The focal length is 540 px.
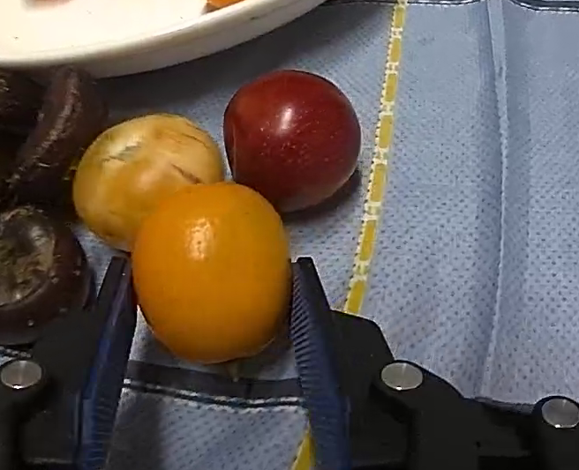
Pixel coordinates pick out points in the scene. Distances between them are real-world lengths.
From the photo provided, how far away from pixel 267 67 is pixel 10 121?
9.5cm

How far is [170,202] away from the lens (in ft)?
0.384

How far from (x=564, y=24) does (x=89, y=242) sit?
0.195m

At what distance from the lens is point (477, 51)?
0.185 m

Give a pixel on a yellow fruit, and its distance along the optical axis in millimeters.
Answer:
(146,173), 134 millimeters

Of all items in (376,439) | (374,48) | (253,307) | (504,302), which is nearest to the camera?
(376,439)

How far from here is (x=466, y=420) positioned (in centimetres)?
7.6

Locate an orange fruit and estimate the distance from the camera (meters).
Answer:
(211, 270), 0.107 meters

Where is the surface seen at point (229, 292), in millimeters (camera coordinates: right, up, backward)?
(-12, -12, -108)

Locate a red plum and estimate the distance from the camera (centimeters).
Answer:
[292,138], 13.4 centimeters

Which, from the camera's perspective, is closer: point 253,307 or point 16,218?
point 253,307

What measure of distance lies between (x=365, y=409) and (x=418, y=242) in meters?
0.073

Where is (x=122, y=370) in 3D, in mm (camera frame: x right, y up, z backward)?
(-31, -27, -100)

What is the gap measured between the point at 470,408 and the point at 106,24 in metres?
0.206

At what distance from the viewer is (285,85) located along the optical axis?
0.454 ft

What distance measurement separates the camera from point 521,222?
14.6cm

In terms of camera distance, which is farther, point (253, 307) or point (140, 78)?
point (140, 78)

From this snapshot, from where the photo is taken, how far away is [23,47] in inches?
8.30

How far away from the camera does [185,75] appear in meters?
0.198

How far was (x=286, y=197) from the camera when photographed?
141 mm
